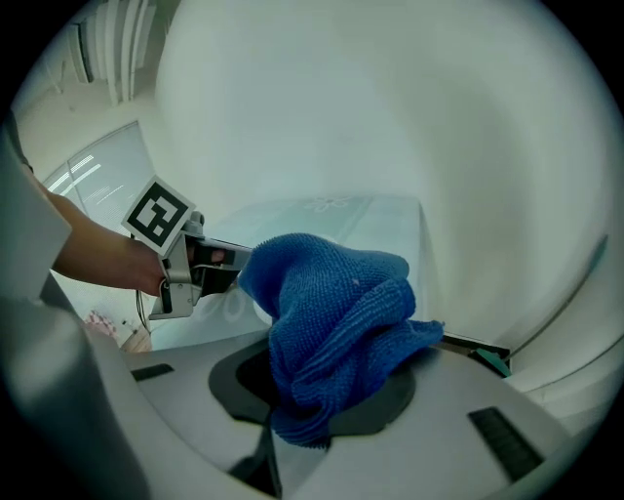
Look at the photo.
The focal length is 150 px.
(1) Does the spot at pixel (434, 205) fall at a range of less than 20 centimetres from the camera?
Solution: No
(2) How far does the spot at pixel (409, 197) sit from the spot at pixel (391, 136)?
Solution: Approximately 17.6 centimetres
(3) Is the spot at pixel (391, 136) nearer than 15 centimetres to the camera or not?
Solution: No
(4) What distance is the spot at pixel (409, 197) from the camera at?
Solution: Approximately 36.4 centimetres
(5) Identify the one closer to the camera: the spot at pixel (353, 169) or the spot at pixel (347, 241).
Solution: The spot at pixel (347, 241)
